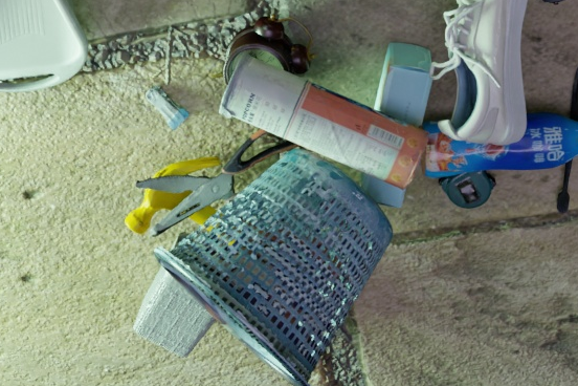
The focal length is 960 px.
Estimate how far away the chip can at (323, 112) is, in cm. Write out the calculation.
Edge pixels: (227, 80), (419, 165)
Real span across the view ≈ 22.3 cm
Span in the image = √((419 − 227)² + (165 − 80)²) = 210 px
Depth = focal length × real span ÷ span in the image = 960 × 22.3 ÷ 210 = 101.9 cm
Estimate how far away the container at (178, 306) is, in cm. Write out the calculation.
Edge pixels: (146, 292), (201, 339)
Real span across the view ≈ 9.0 cm
Span in the image = √((201 − 146)² + (339 − 292)²) = 72 px
Depth = focal length × real span ÷ span in the image = 960 × 9.0 ÷ 72 = 120.0 cm
